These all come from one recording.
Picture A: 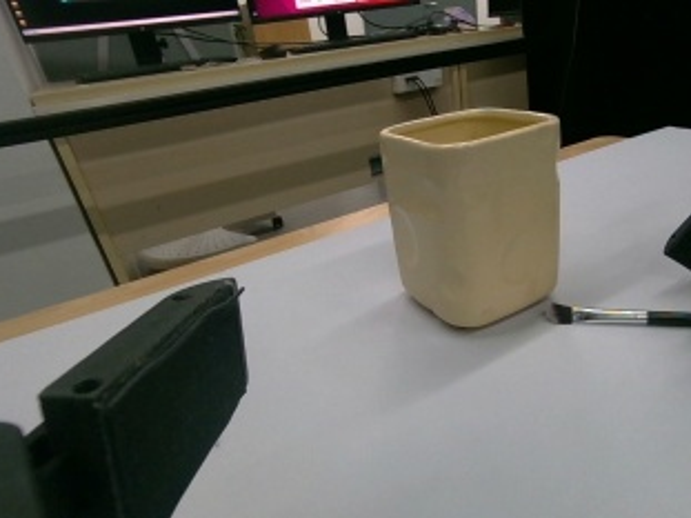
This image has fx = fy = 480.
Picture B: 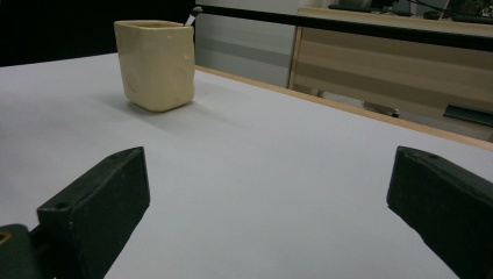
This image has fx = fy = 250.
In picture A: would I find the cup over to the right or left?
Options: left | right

right

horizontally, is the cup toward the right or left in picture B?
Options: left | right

left

